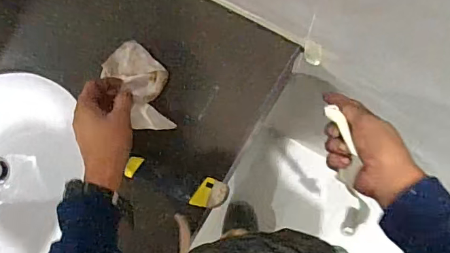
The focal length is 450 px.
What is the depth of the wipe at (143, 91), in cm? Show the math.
Opposite edges: (121, 44), (174, 129)
True span ≈ 14.0 cm
Span in pixels = √((174 − 121)² + (129 − 44)²) = 100 px
Depth = focal length × true span / span in pixels = 450 × 14.0 / 100 = 63.0 cm
